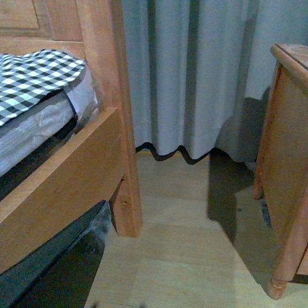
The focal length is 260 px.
<question>Are my finger tips less than 86 centimeters off from the black-and-white checked cover at column 22, row 84? Answer in JSON.</question>
<answer>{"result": true}</answer>
